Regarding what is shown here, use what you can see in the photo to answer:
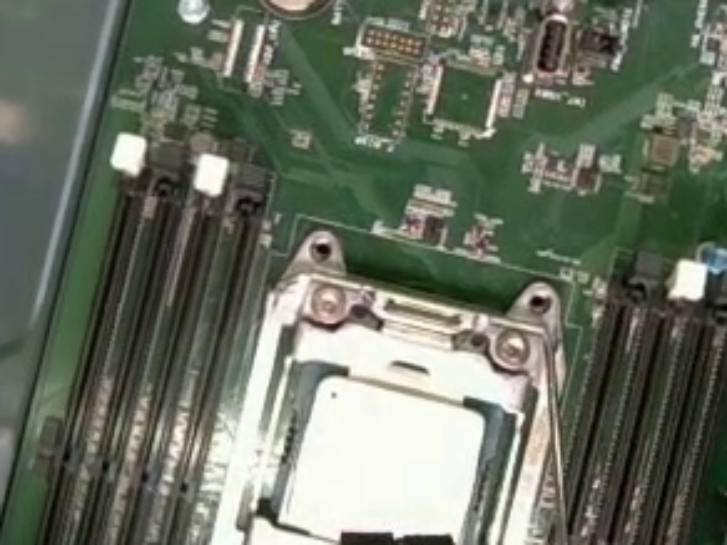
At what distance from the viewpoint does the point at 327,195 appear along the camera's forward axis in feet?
0.81

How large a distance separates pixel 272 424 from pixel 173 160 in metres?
0.07

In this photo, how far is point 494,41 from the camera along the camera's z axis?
0.805 ft

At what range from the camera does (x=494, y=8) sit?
0.803 feet

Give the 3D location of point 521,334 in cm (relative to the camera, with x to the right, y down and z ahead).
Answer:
(3.8, 1.5, 24.5)

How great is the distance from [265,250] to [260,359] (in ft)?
0.09

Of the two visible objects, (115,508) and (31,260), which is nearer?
(31,260)

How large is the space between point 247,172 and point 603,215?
9.0 centimetres

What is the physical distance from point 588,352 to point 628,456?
27 mm

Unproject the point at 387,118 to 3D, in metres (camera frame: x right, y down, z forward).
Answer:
(0.006, -0.039, 0.247)

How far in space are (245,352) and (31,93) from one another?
85 mm

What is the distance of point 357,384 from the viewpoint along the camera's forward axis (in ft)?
0.80

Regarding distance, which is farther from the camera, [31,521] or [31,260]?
[31,521]

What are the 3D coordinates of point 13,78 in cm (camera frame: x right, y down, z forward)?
(-7.0, -3.9, 19.1)

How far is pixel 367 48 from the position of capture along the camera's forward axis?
0.24 meters

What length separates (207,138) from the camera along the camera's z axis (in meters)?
0.25

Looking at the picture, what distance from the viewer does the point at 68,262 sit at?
0.25 metres

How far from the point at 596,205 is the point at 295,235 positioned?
0.08 metres

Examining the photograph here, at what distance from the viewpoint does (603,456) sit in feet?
0.83

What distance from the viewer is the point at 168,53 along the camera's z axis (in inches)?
9.68
